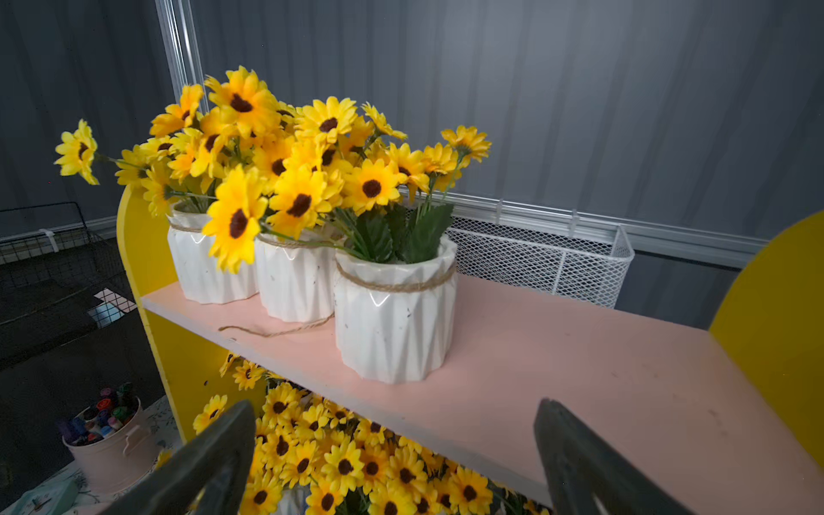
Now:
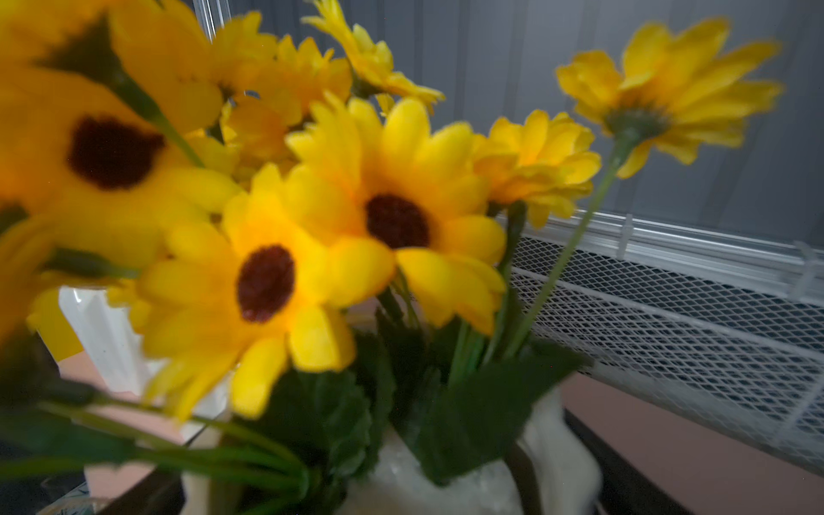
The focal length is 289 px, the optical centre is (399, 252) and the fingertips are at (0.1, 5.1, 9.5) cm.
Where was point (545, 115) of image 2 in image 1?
[441, 145]
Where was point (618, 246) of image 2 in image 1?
[496, 217]
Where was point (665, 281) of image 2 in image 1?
[518, 231]
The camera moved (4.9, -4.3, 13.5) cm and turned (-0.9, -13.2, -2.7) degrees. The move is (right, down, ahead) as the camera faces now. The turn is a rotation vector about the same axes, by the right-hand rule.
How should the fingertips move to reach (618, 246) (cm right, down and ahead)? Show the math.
In image 1: (496, 217)
Lens distortion: small
Without the rotation = (496, 217) rotated by (0.9, 13.2, 2.7) degrees = (580, 215)
Shift in x = 580 - 618 = -38 px
Pixels from centre = 580 - 399 = 181 px
Depth = (focal length × move right - pixels from centre × move ahead) / shift = (289 × 4.9 - 181 × 13.5) / (-38) = (1416.1 - 2443.5) / (-38) = -1027.4 / (-38) = 27.0 cm
Right of the camera = (x - centre x) × depth / focal length = (618 - 399) × 27.0 / 289 = 20.5 cm
Down from the camera = (y - centre y) × depth / focal length = (246 - 252) × 27.0 / 289 = -0.6 cm
From the fingertips = (right, down, depth) - fingertips = (20.5, -0.6, 27.0) - (0.1, 5.1, 9.5) = (20.4, -5.7, 17.5) cm
Would closing now pinch that exact spot? no
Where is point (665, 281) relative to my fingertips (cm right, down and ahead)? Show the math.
In image 1: (518, 231)
Lens distortion: small
Without the rotation = (518, 231) rotated by (0.9, 13.2, 2.7) degrees = (607, 231)
Shift in x = 607 - 665 = -58 px
Pixels from centre = 607 - 399 = 208 px
Depth = (focal length × move right - pixels from centre × move ahead) / shift = (289 × 4.9 - 208 × 13.5) / (-58) = (1416.1 - 2808) / (-58) = -1391.9 / (-58) = 24.0 cm
Right of the camera ≈ 22.2 cm
Down from the camera ≈ 2.3 cm
From the fingertips = (right, down, depth) - fingertips = (22.2, 2.3, 24.0) - (0.1, 5.1, 9.5) = (22.1, -2.8, 14.5) cm
Would closing now pinch that exact spot? no
